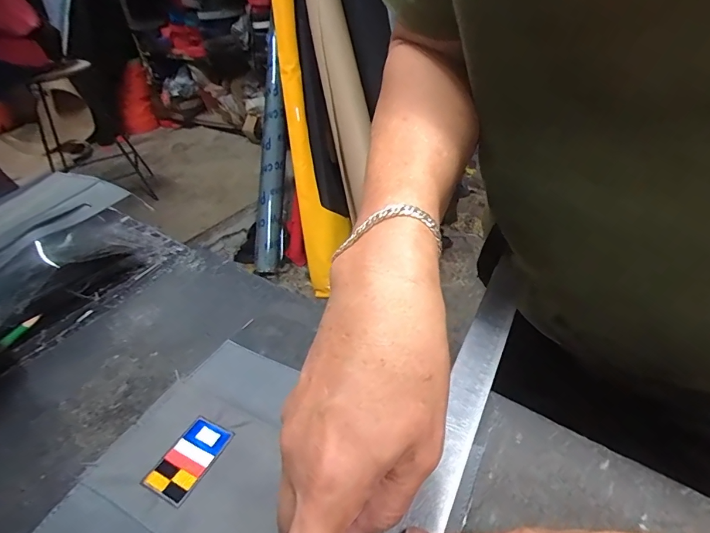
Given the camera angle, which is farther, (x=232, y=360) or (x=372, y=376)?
(x=232, y=360)

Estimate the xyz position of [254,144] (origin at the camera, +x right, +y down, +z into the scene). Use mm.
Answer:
(-630, -777, 2574)

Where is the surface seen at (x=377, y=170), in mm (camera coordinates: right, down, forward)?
(14, -60, 245)

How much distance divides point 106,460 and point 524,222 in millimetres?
349

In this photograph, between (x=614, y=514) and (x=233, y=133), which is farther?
(x=233, y=133)

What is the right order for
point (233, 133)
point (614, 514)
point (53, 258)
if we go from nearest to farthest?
point (614, 514), point (53, 258), point (233, 133)

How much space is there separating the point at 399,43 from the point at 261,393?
28.5 cm

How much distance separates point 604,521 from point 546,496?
0.030m

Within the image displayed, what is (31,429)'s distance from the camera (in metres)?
0.304

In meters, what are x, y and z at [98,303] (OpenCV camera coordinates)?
(-0.254, 0.036, 0.409)

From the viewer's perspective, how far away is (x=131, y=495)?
25.3 centimetres

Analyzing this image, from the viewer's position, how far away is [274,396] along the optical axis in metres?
0.301

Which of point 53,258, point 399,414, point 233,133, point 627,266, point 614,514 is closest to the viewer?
point 399,414

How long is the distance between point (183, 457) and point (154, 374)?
0.296ft

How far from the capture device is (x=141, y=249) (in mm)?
484

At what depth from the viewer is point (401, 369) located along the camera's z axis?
16.5 centimetres

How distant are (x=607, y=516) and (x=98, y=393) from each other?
1.186 ft

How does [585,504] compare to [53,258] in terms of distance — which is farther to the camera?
[53,258]

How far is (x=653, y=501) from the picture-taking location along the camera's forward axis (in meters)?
0.219

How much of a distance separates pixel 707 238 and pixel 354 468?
24.9 centimetres

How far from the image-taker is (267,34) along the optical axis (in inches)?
76.19

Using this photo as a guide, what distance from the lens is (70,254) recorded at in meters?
0.405

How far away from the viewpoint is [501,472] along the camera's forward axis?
9.51 inches
